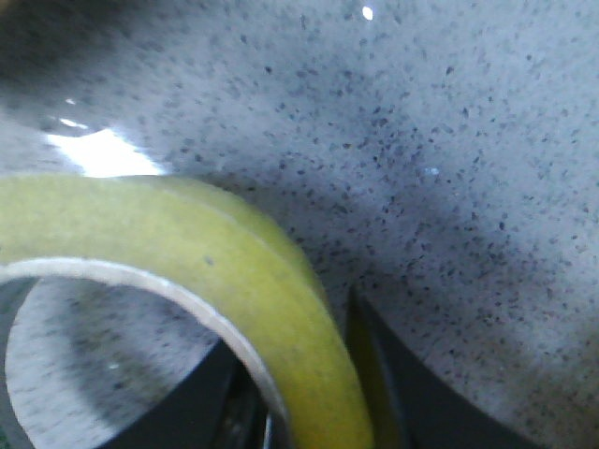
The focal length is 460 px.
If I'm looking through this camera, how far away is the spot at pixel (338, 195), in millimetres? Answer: 173 millimetres
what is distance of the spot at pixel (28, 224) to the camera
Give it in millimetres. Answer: 76 millimetres
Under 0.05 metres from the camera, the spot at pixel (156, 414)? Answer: no
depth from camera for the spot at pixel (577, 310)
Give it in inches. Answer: 7.1 inches
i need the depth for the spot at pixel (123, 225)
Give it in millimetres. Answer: 76 millimetres
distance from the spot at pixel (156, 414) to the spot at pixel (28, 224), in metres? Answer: 0.037 metres
